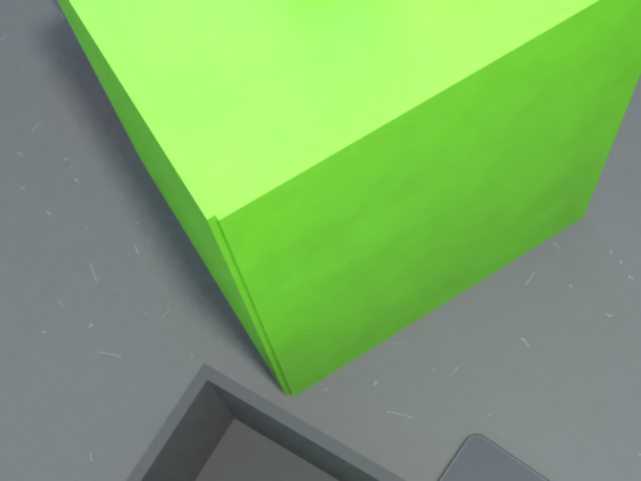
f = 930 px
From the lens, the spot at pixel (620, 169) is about 84 centimeters away.
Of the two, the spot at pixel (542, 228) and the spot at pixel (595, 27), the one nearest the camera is the spot at pixel (595, 27).
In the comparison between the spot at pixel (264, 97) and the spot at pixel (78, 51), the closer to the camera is the spot at pixel (264, 97).
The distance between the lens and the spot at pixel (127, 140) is 90 centimeters.
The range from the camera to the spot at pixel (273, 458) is 76 centimeters.
